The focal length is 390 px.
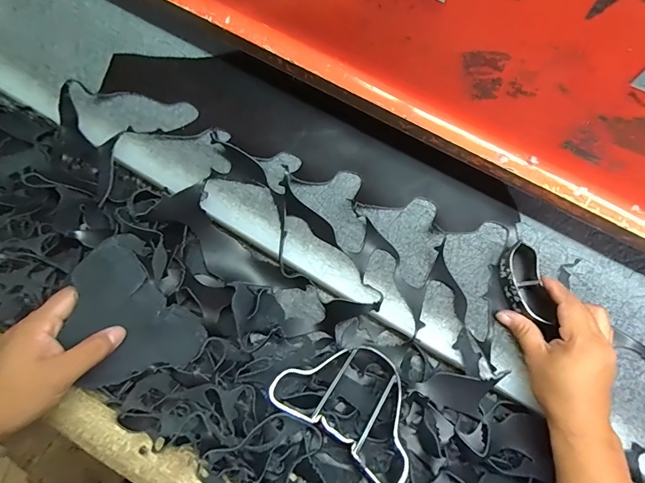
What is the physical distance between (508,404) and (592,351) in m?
0.114

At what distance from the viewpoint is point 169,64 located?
499 millimetres

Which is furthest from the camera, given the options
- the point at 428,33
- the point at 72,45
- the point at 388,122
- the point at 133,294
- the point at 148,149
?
the point at 72,45

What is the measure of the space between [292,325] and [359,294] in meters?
0.083

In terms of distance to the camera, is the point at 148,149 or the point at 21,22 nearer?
the point at 148,149

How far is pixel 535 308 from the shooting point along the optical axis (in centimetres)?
38.2

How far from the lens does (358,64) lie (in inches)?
16.09

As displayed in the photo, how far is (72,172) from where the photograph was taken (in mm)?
488

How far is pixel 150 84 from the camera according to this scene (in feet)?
1.636

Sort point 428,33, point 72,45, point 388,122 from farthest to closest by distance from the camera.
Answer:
point 72,45, point 388,122, point 428,33

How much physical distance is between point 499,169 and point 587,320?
164mm

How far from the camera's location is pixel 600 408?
1.070 feet

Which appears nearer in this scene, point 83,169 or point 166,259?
point 166,259

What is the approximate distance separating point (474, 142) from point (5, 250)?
0.490m

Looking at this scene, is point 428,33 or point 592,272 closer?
point 428,33

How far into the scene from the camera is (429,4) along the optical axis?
290 mm

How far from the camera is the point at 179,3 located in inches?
17.78

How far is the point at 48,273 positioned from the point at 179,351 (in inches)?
6.46

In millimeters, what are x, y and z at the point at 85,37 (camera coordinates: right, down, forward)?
(-314, -275, 524)

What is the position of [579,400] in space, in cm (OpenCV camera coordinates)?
(22.2, 13.6, 32.4)

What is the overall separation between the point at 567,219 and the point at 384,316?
0.248 meters

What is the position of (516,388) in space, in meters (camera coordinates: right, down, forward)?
(0.194, 0.145, 0.379)

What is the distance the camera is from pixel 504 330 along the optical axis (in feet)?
1.322
